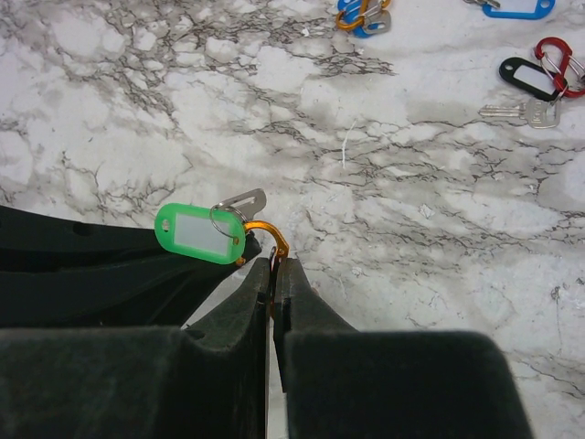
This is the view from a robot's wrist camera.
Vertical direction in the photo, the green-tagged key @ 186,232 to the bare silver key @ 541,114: up.
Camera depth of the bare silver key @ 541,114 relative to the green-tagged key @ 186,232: farther.
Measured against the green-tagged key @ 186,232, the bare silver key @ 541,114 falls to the right in the image.
